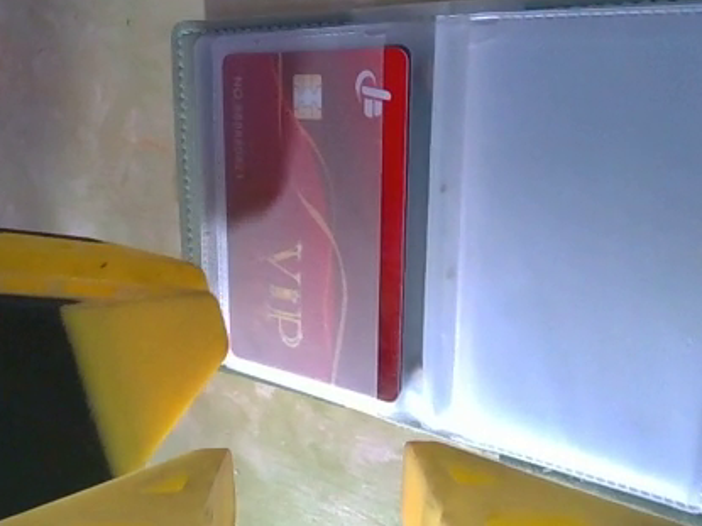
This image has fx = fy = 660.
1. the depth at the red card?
162 millimeters
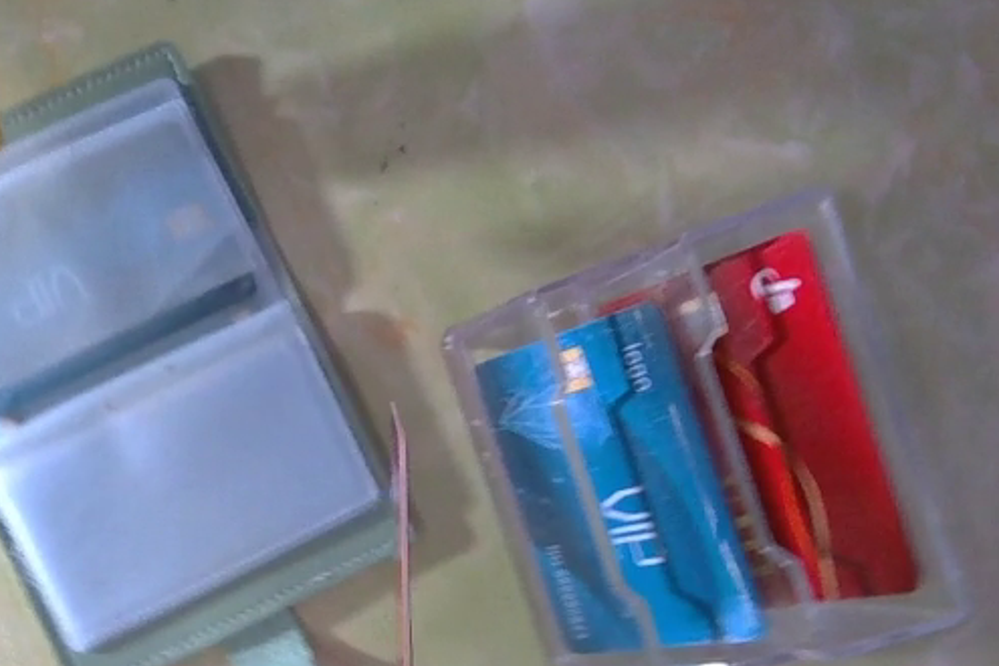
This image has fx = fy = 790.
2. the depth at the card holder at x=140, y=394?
215 millimeters
